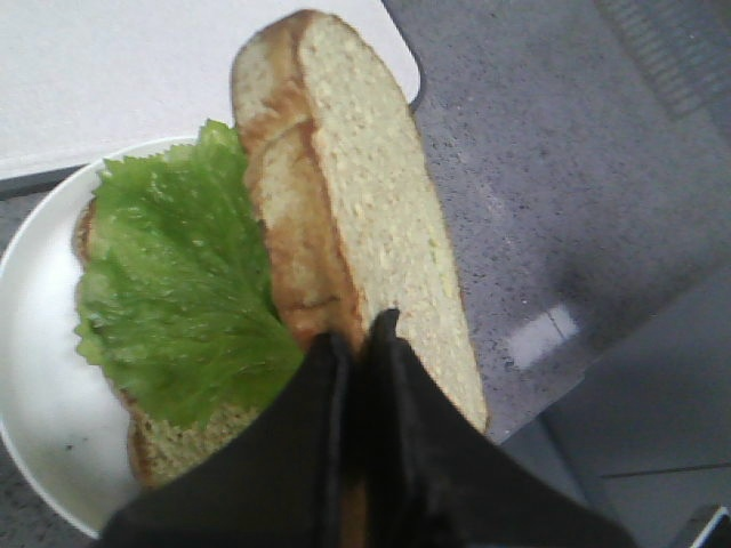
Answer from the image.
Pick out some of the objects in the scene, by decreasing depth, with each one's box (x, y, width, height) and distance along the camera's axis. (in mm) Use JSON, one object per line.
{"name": "white cutting board", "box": [0, 0, 419, 190], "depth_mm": 267}
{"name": "green lettuce leaf", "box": [77, 121, 225, 305], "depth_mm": 219}
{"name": "white plate", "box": [0, 160, 138, 377], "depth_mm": 209}

